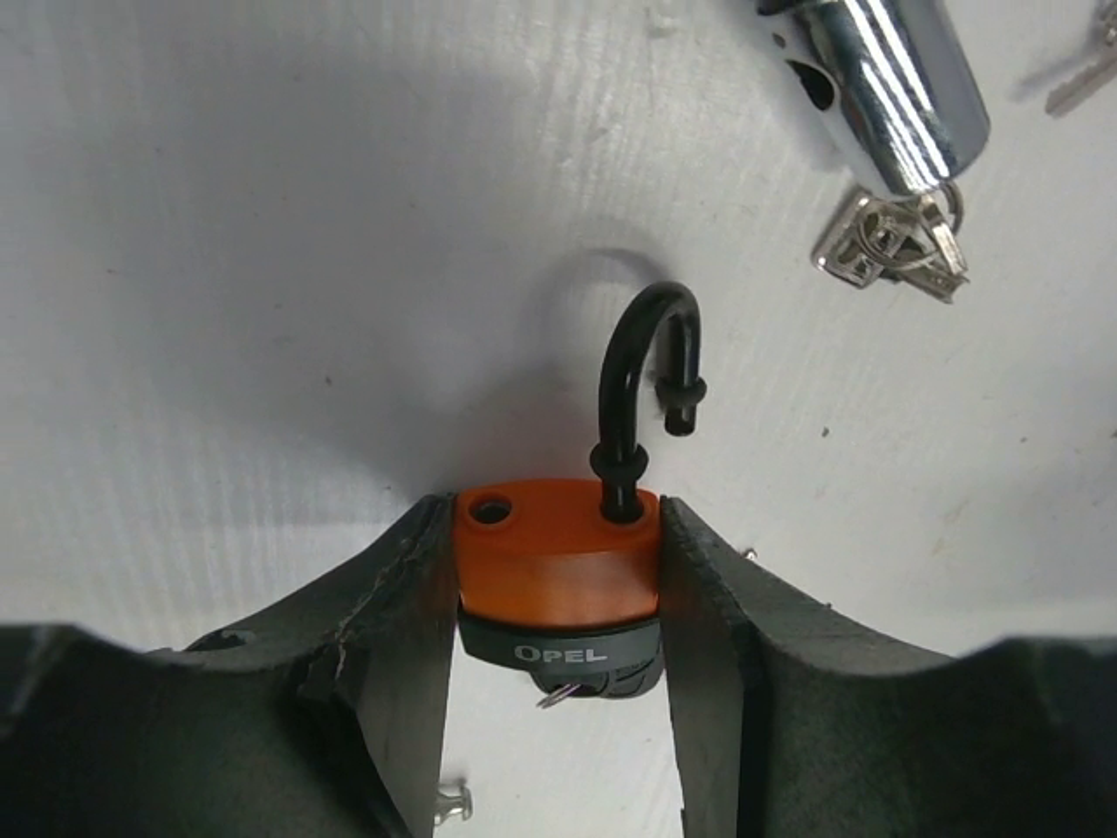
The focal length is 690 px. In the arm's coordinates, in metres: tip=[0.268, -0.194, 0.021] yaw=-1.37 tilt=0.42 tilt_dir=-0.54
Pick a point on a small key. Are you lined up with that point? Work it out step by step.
Small key: pixel (1069, 95)
Spot straight below the gripper: (559, 508)
Offset right in the picture ≈ 0.104 m
Offset up in the picture ≈ 0.079 m
Picture right, in the arm's axes = (cos(yaw), sin(yaw)) = (cos(-1.37), sin(-1.37)) = (0.199, -0.980)
Picture up, in the arm's axes = (-sin(yaw), cos(yaw)) = (0.980, 0.199)
Move = offset right × picture right + offset up × picture up = 0.104 × (0.199, -0.980) + 0.079 × (0.980, 0.199) = (0.098, -0.086) m
Target = tip + move = (0.268, -0.194) + (0.098, -0.086) = (0.366, -0.280) m
Distance to move = √(0.098² + (-0.086)²) = 0.130 m
Lined up (within 0.02 m)? 0.130 ≥ 0.02, so no
